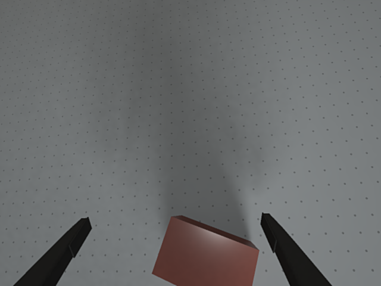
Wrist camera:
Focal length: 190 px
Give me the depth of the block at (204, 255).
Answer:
0.090 m.
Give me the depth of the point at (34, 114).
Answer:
0.175 m.
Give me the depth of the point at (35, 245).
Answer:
0.133 m.
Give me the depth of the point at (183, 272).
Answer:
0.089 m.
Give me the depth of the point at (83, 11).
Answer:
0.215 m.
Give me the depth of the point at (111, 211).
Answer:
0.133 m.
